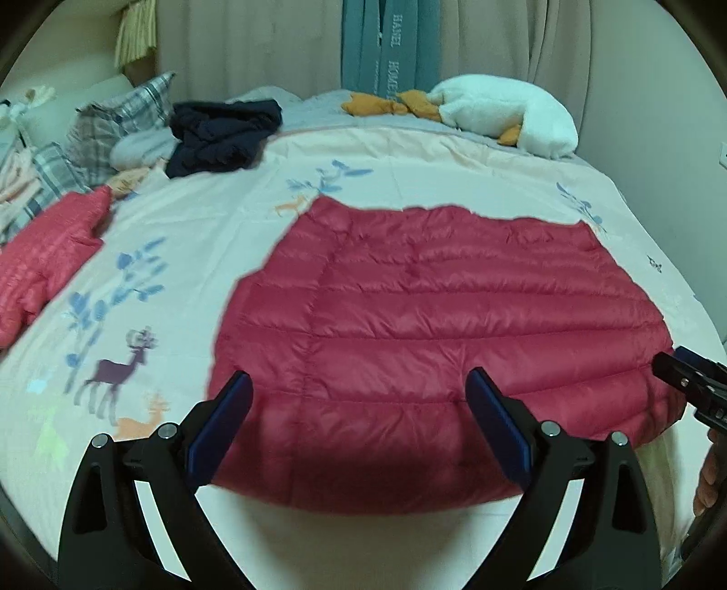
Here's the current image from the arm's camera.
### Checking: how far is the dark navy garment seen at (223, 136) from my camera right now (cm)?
approximately 47.9 cm

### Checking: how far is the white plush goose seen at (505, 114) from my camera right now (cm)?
approximately 57.6 cm

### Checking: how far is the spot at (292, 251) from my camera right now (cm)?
approximately 22.2 cm

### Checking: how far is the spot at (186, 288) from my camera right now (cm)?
approximately 26.7 cm

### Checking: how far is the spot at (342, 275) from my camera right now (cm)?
approximately 20.2 cm

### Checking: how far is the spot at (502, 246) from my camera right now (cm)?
approximately 24.1 cm

